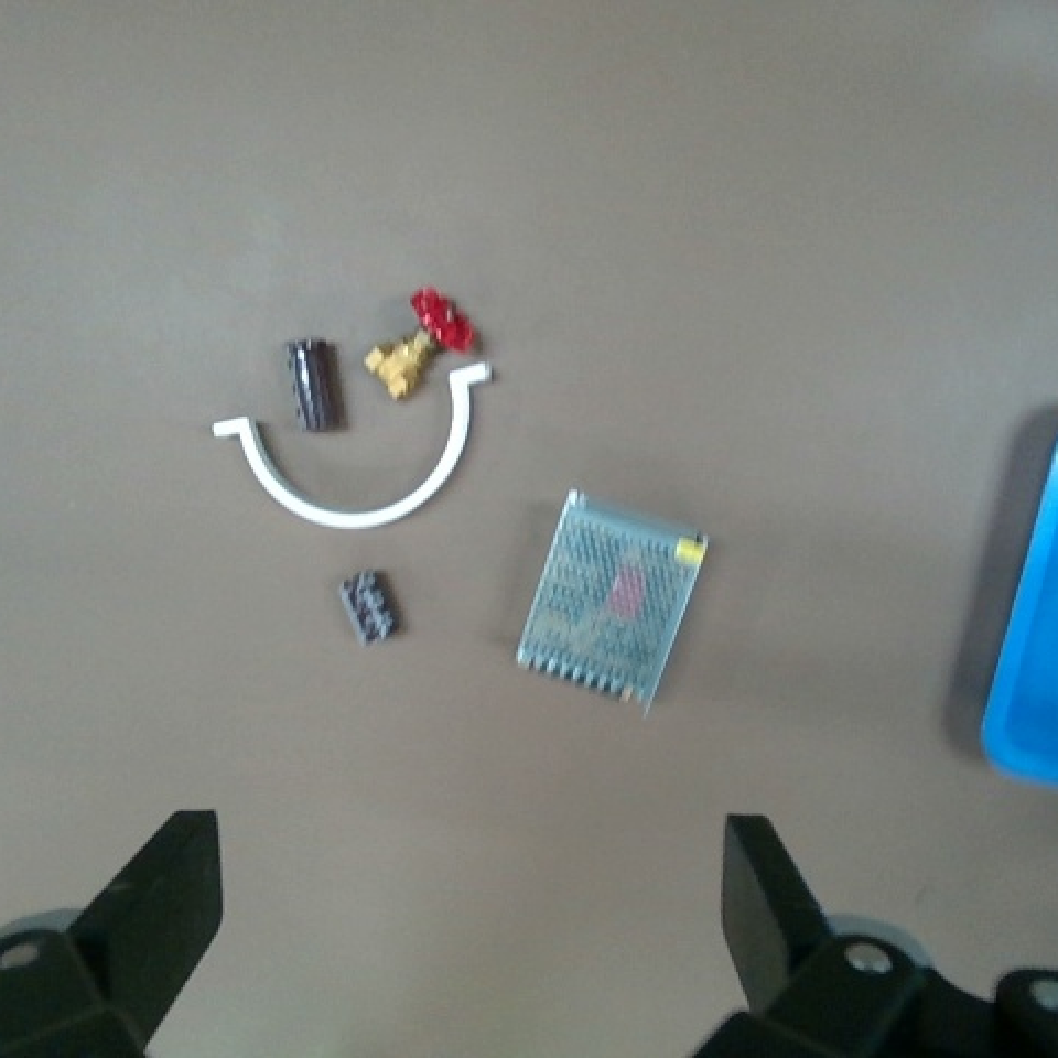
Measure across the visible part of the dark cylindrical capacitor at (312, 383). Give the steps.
True size ≈ 6.1 cm
Endpoints: (308, 341), (318, 431)
Apparent size = √((318 − 308)² + (431 − 341)²) = 91 px
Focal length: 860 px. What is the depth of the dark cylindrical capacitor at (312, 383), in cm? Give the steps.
Distance from the camera = focal length × true size / apparent size = 860 × 6.1 / 91 = 57.6 cm
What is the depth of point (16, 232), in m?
0.61
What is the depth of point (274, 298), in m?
0.61
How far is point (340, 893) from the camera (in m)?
0.67
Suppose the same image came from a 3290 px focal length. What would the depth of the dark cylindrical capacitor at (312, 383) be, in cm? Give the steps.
Distance from the camera = focal length × true size / apparent size = 3290 × 6.1 / 91 = 220.5 cm
